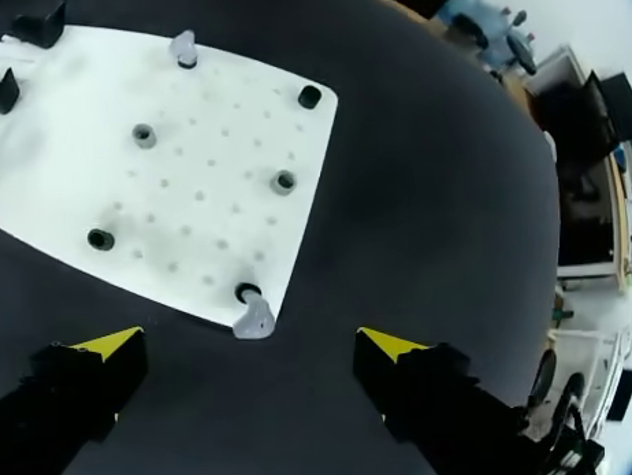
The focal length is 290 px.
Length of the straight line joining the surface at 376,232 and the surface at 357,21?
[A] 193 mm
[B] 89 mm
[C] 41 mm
[A] 193 mm
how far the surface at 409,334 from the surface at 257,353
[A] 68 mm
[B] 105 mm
[B] 105 mm
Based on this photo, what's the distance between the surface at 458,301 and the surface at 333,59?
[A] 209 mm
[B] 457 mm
[A] 209 mm
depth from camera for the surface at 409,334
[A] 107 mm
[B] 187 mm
[B] 187 mm
